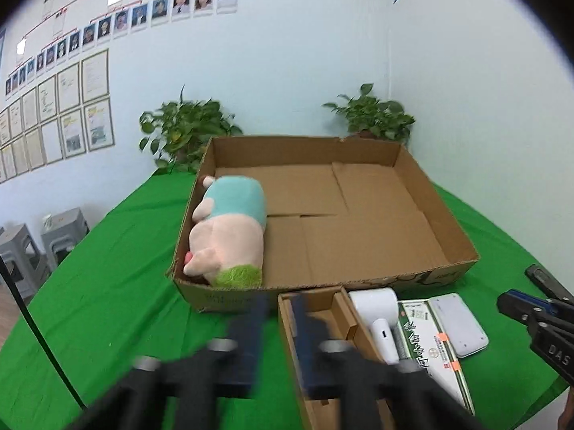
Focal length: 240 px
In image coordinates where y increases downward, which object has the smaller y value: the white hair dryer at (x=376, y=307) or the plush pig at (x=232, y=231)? The plush pig
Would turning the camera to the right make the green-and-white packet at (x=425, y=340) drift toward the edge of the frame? No
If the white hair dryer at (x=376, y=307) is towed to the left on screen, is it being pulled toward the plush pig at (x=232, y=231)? Yes
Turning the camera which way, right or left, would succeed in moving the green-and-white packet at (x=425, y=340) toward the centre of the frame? Right
